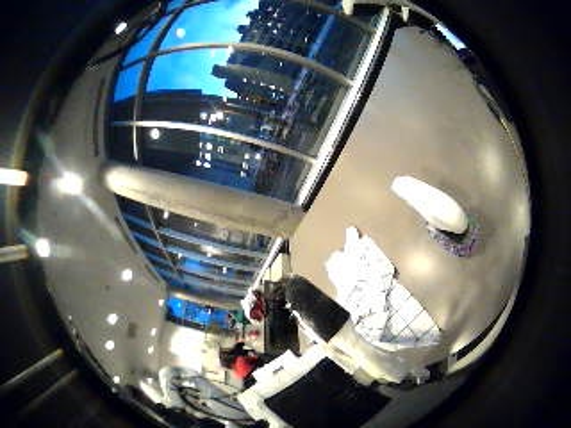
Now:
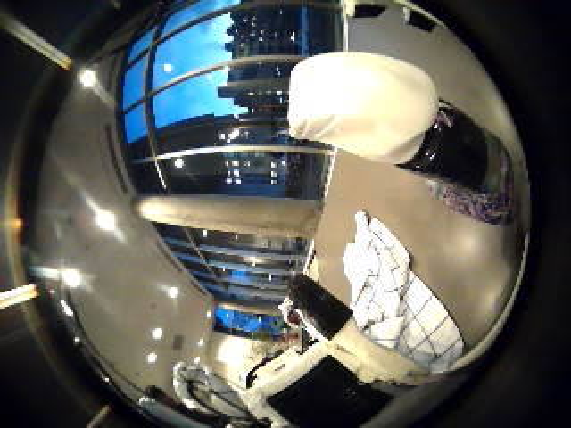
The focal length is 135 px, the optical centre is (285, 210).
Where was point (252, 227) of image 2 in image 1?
[222, 218]
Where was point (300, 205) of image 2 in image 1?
[275, 205]
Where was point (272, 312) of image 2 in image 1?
[225, 306]
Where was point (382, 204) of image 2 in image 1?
[374, 225]
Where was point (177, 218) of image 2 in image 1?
[143, 194]
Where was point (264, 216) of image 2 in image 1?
[238, 209]
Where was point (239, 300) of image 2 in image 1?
[193, 290]
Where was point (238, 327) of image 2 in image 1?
[189, 318]
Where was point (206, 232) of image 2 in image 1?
[167, 214]
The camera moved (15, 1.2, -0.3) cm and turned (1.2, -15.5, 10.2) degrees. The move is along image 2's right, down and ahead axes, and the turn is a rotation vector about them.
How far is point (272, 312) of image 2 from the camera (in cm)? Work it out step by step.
Match in image 1: (225, 306)
Lens distortion: too large to triangulate
Depth by eye ≈ 492.1 cm
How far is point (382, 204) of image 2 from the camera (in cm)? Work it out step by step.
Match in image 1: (374, 225)
Lens distortion: too large to triangulate
Depth by eye ≈ 32.3 cm
